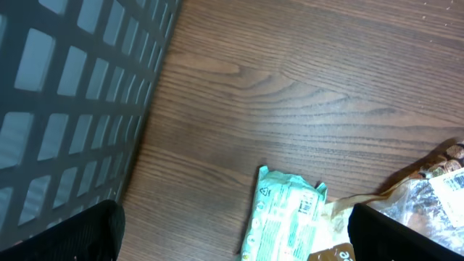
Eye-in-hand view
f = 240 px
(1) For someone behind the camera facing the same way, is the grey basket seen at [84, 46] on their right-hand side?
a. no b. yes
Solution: a
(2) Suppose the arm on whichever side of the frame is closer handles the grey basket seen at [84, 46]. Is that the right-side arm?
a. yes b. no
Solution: b
